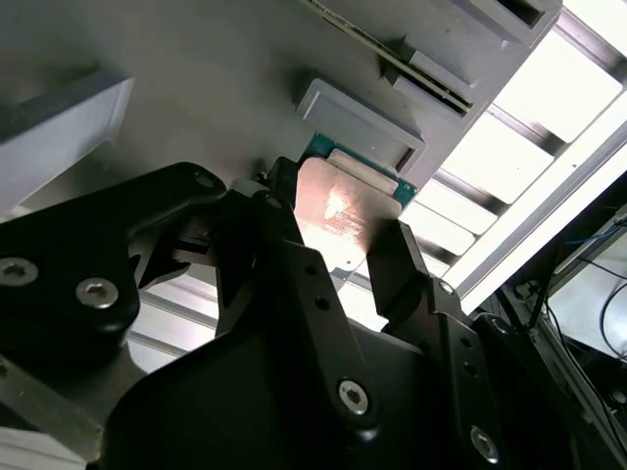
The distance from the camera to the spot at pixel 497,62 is 6.4 inches.
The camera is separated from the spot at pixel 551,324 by 44.7 inches.
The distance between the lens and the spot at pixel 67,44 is 6.4 inches.
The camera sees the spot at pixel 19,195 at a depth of 4.8 inches.
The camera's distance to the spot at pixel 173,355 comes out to 10.8 inches.
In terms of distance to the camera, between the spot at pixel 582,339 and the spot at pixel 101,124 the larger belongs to the spot at pixel 582,339.
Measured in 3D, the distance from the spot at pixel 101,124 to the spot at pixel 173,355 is 6.9 inches.
